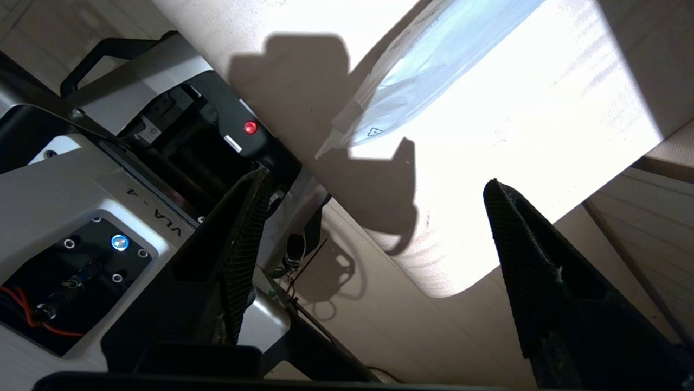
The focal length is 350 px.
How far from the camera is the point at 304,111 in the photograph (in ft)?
0.741

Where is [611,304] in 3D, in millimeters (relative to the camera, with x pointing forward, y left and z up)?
(73, -56, -23)

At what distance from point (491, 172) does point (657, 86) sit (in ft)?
0.412

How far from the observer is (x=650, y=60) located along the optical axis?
0.759ft

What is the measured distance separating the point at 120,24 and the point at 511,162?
980 mm

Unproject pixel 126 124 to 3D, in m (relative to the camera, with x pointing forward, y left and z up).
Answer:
(0.693, 0.441, 0.144)

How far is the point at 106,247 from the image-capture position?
1.130 feet

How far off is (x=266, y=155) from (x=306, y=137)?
568mm

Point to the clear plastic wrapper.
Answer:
[428,71]

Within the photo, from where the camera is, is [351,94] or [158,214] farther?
[158,214]

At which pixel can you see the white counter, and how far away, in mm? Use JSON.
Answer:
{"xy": [541, 136], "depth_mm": 239}

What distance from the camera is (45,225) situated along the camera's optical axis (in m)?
0.213

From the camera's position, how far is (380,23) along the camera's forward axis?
0.212 metres

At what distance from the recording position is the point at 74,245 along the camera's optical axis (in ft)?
1.102

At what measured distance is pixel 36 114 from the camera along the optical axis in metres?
0.298

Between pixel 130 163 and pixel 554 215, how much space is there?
37.4 centimetres

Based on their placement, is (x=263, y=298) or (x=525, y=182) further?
(x=263, y=298)

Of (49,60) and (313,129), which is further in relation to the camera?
(49,60)

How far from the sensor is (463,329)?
1.132m
